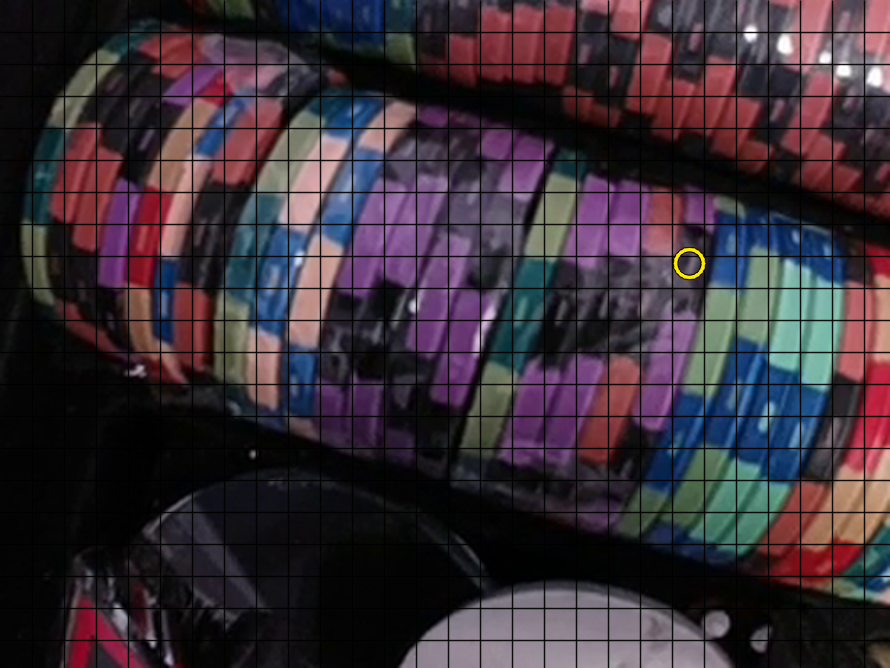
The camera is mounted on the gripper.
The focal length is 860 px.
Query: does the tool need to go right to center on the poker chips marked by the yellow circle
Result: yes
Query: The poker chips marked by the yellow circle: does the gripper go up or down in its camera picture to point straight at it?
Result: up
